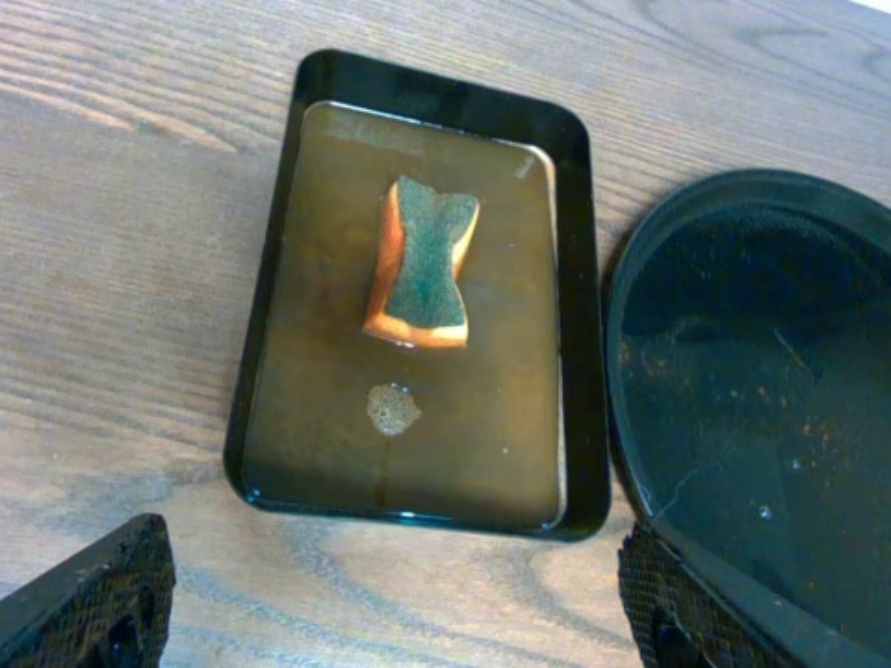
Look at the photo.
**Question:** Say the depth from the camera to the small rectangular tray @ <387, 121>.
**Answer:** about 393 millimetres

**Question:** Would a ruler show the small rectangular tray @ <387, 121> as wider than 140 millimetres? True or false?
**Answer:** true

